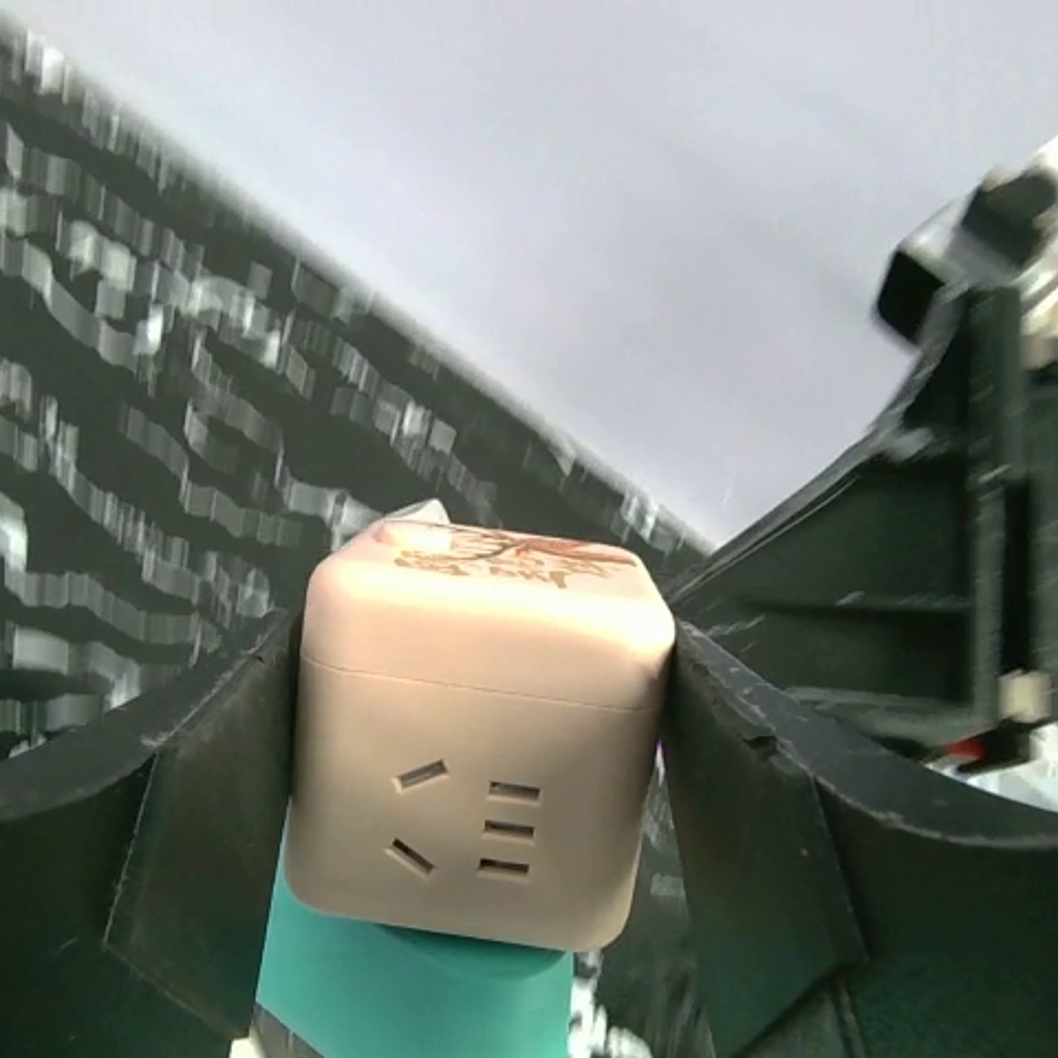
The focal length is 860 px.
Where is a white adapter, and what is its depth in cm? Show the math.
Position in the image: (483, 666)
Edge pixels: (297, 697), (652, 754)
Span in the image = sqrt((652 - 297)^2 + (754 - 697)^2) = 360 px
Physical span ≈ 5.2 cm
Distance = focal length * physical span / span in the image = 860 * 5.2 / 360 = 12.4 cm
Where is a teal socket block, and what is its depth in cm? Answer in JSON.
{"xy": [366, 990], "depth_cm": 13.8}
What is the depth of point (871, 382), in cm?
42.7
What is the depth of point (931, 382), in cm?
19.0
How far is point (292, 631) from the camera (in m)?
0.14
